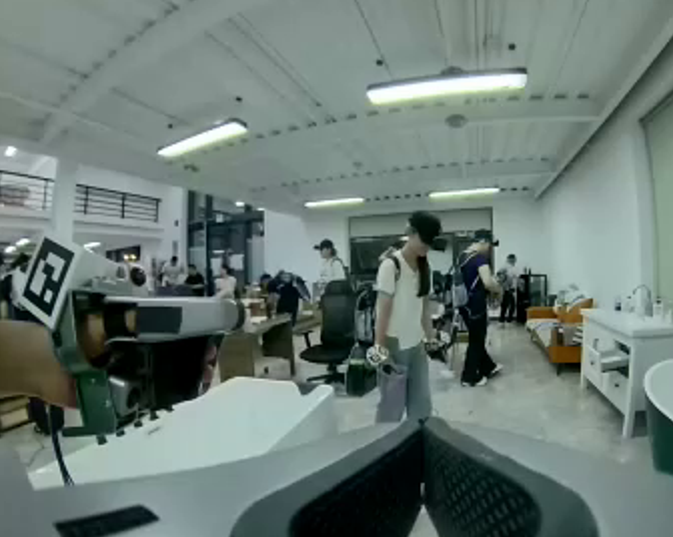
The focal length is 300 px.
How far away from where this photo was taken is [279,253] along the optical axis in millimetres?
5520

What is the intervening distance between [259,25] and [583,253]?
4018 millimetres

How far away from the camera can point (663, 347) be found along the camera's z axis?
112.3 cm

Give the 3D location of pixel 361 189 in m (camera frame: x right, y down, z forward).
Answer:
(0.380, -1.306, 4.985)

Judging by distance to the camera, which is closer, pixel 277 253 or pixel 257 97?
pixel 257 97

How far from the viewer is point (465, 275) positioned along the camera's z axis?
2.544 metres

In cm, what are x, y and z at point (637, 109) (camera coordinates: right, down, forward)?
(231.0, -136.3, 149.8)

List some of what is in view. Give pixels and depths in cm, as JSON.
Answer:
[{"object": "ceiling strip light", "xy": [449, 85], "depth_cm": 181.9}]

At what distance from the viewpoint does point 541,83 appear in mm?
1968

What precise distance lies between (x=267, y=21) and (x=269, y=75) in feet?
2.086

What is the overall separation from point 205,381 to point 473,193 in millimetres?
4952

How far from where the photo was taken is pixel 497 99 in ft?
7.716

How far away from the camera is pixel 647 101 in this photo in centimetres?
136.4

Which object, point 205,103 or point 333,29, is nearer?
point 333,29

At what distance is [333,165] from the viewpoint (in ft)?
14.820

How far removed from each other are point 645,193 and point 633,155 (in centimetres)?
35.8

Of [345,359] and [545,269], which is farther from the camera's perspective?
[545,269]

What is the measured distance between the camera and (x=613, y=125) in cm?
193.8
